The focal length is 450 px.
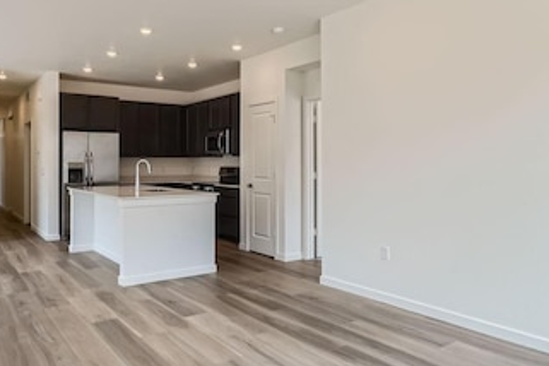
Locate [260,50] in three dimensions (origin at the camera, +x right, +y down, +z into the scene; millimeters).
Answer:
(-190, -1697, 5678)

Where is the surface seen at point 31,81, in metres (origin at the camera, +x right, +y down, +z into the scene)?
(-4.32, -1.81, 7.71)

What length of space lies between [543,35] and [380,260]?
2.11 m

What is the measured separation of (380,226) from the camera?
13.2 ft

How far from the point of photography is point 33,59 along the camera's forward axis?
6.00m

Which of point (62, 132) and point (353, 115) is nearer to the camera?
point (353, 115)

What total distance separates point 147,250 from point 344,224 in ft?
6.60

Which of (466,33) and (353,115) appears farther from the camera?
(353,115)

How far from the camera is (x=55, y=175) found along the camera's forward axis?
697 centimetres

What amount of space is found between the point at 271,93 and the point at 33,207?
5230 mm

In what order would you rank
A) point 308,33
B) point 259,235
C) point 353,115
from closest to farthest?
1. point 353,115
2. point 308,33
3. point 259,235

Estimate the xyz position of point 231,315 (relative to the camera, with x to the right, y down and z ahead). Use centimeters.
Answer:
(-35, 104, 365)

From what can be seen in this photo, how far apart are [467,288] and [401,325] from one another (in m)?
0.56

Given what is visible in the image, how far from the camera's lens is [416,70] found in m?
3.68

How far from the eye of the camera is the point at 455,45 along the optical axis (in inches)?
134

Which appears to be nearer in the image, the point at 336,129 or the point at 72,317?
the point at 72,317

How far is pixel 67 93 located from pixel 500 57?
630cm

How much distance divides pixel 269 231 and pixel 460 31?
3.42 metres

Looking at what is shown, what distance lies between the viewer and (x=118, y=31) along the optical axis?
4788 millimetres

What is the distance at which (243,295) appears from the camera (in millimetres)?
4226

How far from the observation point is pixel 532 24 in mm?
2996

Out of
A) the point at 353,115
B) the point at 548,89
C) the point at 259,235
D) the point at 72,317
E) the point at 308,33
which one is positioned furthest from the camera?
the point at 259,235

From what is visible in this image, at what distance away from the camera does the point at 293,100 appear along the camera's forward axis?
561 centimetres
